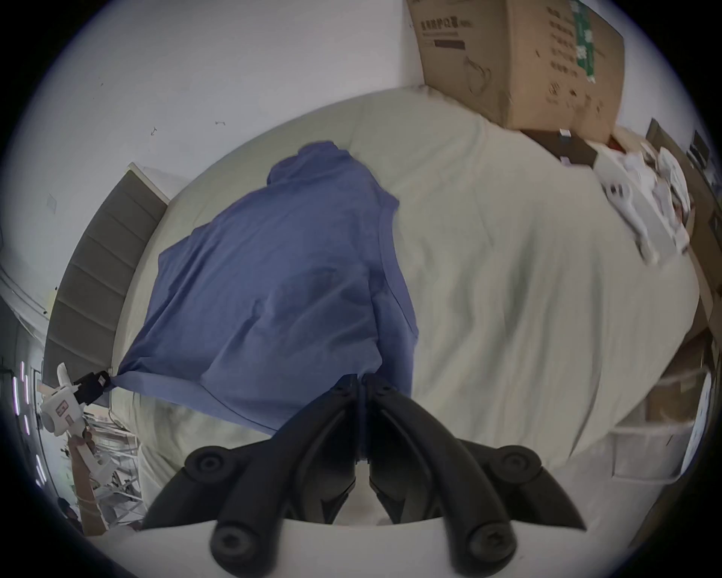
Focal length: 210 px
What's the camera's distance to the spot at (244, 413) (inches)? A rough figure will do. Answer in JSON.
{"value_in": 8}
What's the distance from my viewpoint to the spot at (548, 323) (inches)? A rough figure will do. Answer in JSON.
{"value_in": 7}
Given the spot at (287, 248) and the spot at (460, 385), return the one closer to the camera. Answer in JSON.
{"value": "spot at (460, 385)"}
